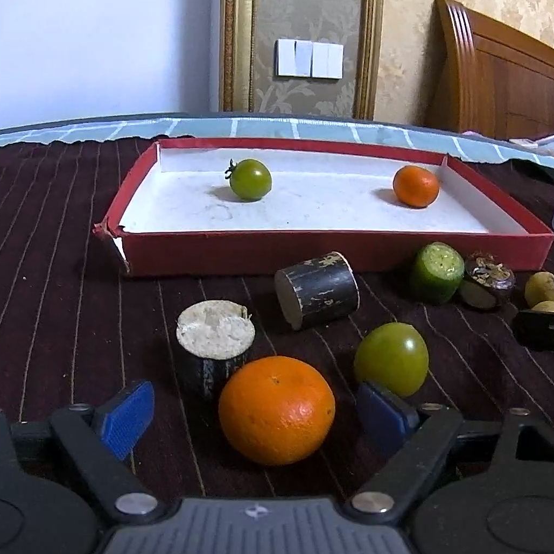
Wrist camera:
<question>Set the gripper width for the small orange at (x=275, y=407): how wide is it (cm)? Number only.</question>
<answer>4.1</answer>
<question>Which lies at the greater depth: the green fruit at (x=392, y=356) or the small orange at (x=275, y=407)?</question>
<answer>green fruit</answer>
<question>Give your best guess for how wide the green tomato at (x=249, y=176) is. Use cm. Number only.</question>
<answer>3.5</answer>
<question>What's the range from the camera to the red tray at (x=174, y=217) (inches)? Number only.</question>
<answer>12.0</answer>
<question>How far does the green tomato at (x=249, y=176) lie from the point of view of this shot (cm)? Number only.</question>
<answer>31.9</answer>
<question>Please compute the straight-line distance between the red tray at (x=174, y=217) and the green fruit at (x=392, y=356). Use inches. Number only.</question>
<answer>8.1</answer>
